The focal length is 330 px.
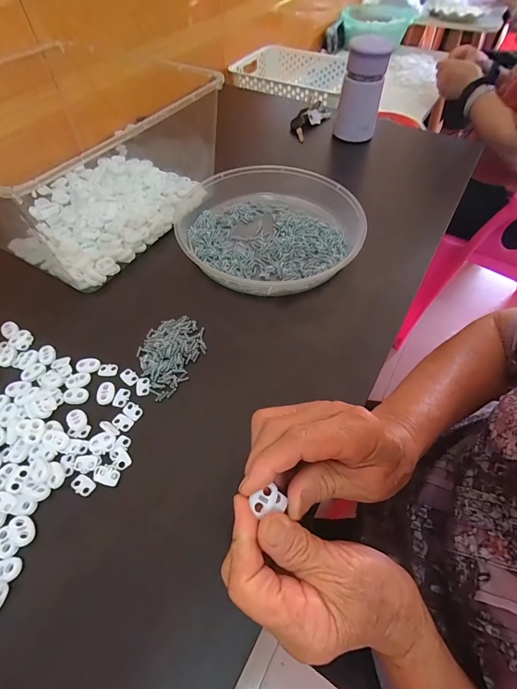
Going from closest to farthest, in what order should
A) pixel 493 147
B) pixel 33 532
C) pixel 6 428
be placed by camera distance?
1. pixel 33 532
2. pixel 6 428
3. pixel 493 147

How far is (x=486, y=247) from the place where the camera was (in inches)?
35.11

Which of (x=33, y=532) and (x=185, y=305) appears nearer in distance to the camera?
(x=33, y=532)

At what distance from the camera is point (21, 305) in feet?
1.241

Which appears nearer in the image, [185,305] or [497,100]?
[185,305]

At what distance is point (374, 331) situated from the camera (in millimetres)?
362

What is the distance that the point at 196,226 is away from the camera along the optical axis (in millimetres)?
451

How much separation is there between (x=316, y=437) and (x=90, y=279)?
329mm

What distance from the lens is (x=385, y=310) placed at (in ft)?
1.216

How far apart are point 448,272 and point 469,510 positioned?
2.911ft

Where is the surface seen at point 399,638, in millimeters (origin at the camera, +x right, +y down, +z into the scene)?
(79, 164, 186)

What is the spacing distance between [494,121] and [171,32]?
772 millimetres

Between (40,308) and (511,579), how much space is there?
0.486 m

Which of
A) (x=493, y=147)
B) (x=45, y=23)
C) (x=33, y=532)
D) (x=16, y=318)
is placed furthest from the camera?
(x=493, y=147)

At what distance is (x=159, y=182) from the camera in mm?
511

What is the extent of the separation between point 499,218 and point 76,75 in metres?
0.916

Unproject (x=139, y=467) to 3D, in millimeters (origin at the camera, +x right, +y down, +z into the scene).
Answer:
(-102, 105, 283)

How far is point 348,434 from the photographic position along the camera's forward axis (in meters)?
0.197

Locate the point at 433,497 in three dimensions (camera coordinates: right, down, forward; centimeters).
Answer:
(15.8, 13.8, 30.0)

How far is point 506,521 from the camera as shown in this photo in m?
0.237

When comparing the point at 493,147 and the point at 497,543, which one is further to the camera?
the point at 493,147

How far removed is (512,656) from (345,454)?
0.522 feet

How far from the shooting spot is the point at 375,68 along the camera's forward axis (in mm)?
525
